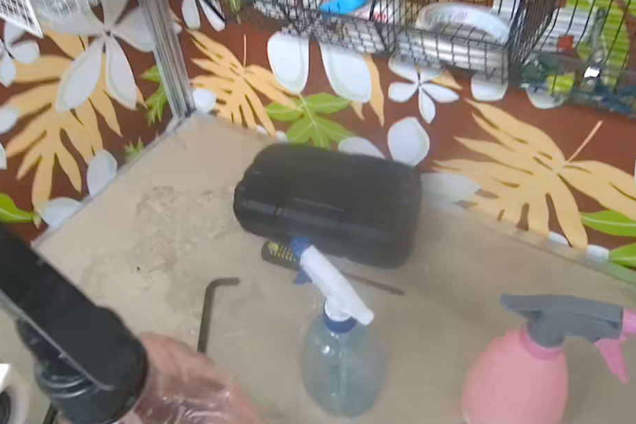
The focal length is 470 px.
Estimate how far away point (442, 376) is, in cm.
51.5
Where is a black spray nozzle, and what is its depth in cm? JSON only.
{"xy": [89, 354], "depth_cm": 13.2}
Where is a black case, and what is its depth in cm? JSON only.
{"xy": [344, 200], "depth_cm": 61.7}
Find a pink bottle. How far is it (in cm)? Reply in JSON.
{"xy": [515, 391], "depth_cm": 39.8}
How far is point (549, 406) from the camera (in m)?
0.397
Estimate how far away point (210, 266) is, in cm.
66.5
